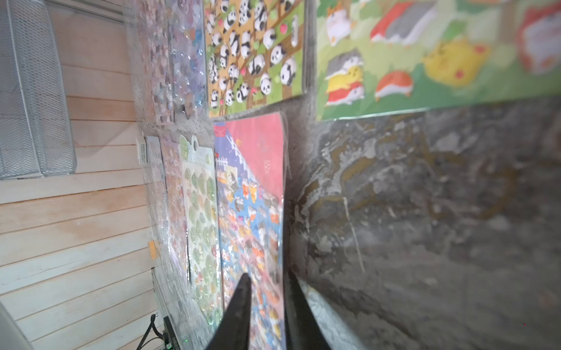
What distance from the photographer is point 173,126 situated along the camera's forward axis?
0.247 m

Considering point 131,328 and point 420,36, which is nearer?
point 420,36

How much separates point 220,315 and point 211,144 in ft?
0.391

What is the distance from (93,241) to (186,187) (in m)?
0.554

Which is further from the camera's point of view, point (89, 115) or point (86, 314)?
point (86, 314)

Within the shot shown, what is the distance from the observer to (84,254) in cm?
55.4

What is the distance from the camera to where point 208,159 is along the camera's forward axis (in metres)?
0.170

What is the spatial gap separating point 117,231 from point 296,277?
0.697 meters

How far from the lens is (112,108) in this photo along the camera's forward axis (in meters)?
0.551

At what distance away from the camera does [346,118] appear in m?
0.072

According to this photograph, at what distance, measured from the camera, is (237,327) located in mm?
67

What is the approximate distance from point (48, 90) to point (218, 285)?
561mm

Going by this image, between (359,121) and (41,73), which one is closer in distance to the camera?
(359,121)

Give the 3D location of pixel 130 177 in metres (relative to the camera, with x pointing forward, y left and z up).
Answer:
(0.599, 0.421, -0.015)

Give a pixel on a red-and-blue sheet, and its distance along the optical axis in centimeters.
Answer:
(252, 169), 11.9 centimeters

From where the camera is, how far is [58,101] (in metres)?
0.436

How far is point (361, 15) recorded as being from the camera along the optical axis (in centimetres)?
6.3

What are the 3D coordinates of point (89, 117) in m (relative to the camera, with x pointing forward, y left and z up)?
(0.523, 0.479, 0.138)
